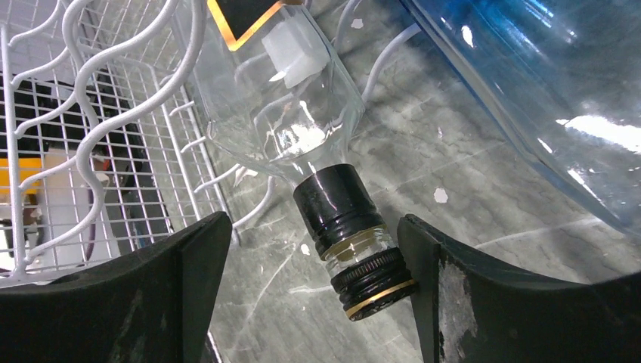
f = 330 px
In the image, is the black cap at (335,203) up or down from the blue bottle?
Down.
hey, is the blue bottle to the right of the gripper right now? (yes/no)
Yes.
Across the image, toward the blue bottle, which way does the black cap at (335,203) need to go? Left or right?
Right.
